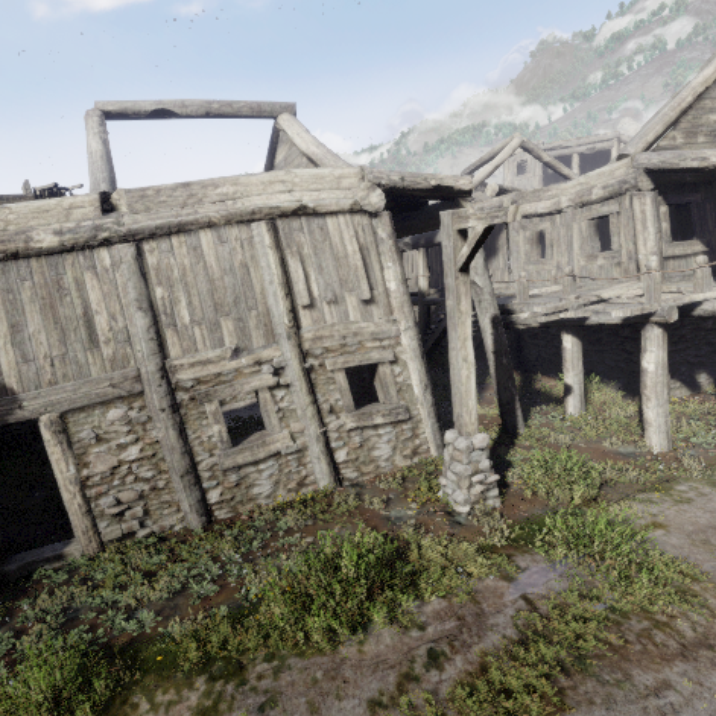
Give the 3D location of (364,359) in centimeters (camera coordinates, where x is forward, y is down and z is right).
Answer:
(943, 2, 8)

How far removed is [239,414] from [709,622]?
1345 centimetres

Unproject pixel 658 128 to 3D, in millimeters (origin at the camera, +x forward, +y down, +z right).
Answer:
(12479, -5582, 7231)

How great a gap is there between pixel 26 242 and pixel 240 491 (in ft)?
17.7

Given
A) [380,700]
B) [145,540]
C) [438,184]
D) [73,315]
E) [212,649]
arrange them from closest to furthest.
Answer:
1. [380,700]
2. [212,649]
3. [73,315]
4. [145,540]
5. [438,184]

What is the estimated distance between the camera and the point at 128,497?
7.84 m

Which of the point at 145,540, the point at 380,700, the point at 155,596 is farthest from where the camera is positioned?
the point at 145,540

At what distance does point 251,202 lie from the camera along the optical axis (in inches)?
331

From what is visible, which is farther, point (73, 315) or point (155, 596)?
point (73, 315)

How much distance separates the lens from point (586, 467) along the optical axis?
31.1ft

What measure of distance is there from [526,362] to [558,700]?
42.8ft

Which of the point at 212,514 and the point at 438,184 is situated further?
the point at 438,184

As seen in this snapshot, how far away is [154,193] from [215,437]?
4262 millimetres

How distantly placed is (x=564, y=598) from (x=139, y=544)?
6317mm

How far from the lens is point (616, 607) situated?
18.9ft

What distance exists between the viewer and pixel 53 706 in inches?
192

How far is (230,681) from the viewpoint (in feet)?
16.4

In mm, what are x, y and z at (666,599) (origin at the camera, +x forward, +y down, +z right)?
(5776, 2684, 3398)

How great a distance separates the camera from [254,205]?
27.6 ft

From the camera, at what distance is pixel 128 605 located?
6486mm

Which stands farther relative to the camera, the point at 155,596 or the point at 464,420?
the point at 464,420

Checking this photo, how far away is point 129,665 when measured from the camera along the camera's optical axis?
538cm

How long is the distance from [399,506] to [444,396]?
252 inches
